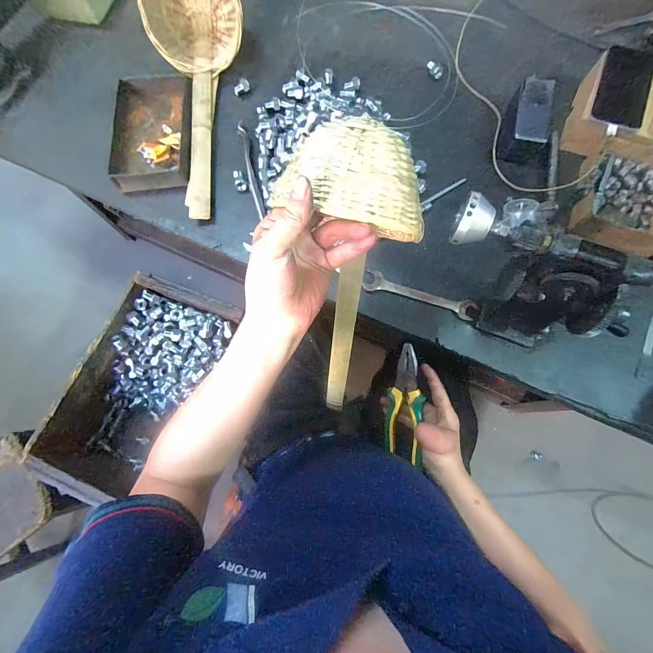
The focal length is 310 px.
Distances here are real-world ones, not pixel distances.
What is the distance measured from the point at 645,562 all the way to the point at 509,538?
0.801 meters

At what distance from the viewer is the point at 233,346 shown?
26.9cm

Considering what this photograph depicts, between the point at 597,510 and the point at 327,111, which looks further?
the point at 597,510

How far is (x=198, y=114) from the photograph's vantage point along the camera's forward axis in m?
0.574

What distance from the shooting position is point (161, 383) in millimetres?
590

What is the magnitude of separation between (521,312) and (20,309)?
1340 mm

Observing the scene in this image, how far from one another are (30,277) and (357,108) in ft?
3.715

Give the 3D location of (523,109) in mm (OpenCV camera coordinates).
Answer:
(346, -381, 544)

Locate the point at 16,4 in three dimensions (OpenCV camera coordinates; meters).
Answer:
(-0.601, -0.624, 0.602)

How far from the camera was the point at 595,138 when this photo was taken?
518 mm

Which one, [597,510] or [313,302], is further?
[597,510]

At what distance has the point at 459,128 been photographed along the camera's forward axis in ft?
1.866

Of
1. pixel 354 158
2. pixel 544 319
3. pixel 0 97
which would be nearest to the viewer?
pixel 354 158

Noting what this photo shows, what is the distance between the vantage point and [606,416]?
0.437 meters

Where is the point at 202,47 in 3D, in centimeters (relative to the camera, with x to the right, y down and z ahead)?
(-24.5, -55.1, 61.3)

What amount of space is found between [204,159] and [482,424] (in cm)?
114.8

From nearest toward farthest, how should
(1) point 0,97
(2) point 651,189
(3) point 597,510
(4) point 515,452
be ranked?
(2) point 651,189, (1) point 0,97, (3) point 597,510, (4) point 515,452

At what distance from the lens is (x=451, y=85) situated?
603 mm

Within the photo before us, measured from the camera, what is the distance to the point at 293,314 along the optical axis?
0.817ft

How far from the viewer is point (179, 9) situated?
0.585 m

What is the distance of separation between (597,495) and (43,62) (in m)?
1.649

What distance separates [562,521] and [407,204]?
3.786ft

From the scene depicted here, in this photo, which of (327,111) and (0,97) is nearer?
(327,111)
